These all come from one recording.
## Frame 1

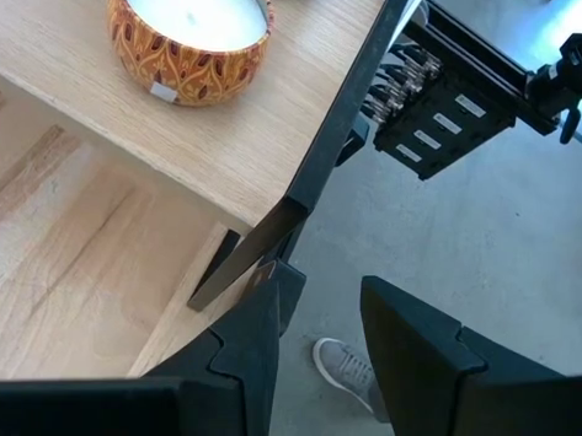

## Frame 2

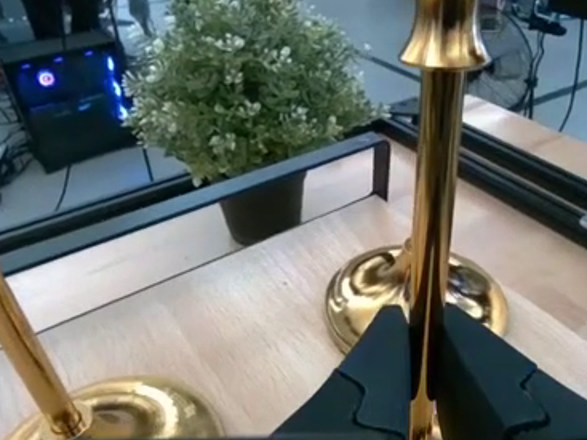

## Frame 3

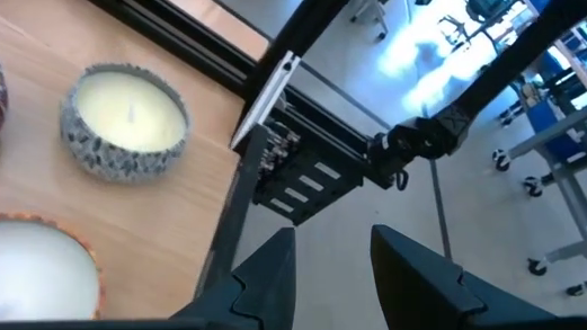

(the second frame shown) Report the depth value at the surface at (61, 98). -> 2534mm
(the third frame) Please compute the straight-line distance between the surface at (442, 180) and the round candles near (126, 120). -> 2928mm
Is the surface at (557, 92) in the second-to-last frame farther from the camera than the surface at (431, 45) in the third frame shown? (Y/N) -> N
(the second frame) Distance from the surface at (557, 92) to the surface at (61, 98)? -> 2534mm
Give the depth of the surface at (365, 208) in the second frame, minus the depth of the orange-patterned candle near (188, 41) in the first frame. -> 108mm
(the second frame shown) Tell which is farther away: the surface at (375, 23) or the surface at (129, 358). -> The surface at (375, 23)
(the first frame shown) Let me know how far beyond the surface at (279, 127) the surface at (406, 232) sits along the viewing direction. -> 1381mm
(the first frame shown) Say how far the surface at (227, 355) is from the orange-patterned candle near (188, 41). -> 117mm
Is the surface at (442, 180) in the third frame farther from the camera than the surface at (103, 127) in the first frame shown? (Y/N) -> Y
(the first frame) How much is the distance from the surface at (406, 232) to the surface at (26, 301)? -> 1460mm
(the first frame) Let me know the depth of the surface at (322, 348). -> 1178mm
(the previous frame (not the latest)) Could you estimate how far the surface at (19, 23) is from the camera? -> 2625mm
